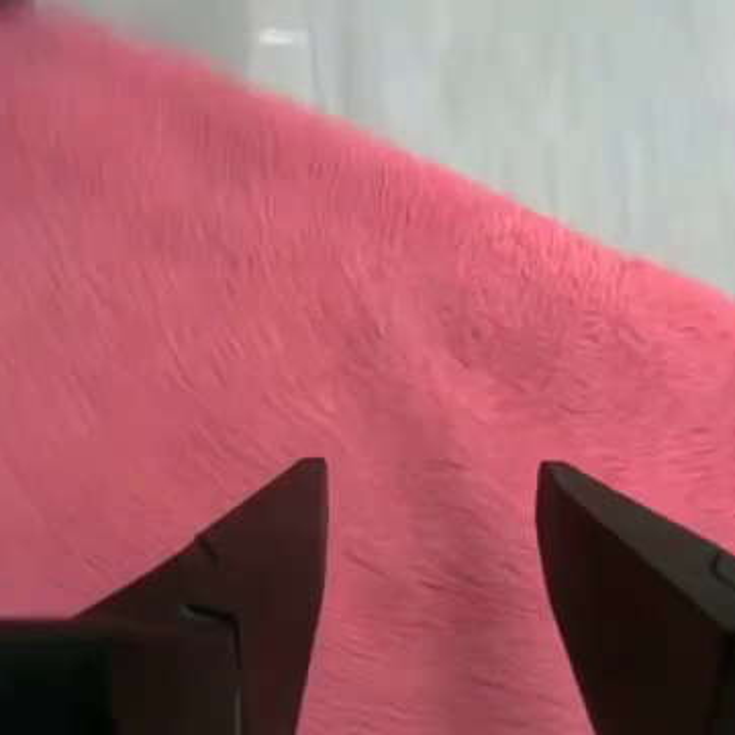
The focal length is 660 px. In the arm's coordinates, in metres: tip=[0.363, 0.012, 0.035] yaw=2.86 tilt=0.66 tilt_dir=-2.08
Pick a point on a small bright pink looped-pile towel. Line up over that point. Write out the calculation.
Small bright pink looped-pile towel: at (103, 288)
Going straight down, the gripper lands at: (393, 503)
Error right in the image ~ -0.068 m
Error up in the image ~ 0.049 m
Image right, in the arm's axes = (cos(yaw), sin(yaw)) = (cos(2.86), sin(2.86)) = (-0.961, 0.278)
Image up, in the arm's axes = (-sin(yaw), cos(yaw)) = (-0.278, -0.961)
Move = error right * image right + error up * image up = -0.068 * (-0.961, 0.278) + 0.049 * (-0.278, -0.961) = (0.052, -0.066) m
Goal = tip + move = (0.363, 0.012) + (0.052, -0.066) = (0.415, -0.054) m
Length of the move = sqrt(0.052**2 + (-0.066)**2) = 0.084 m
Already lined up (within 0.02 m)? 0.084 >= 0.02, so no
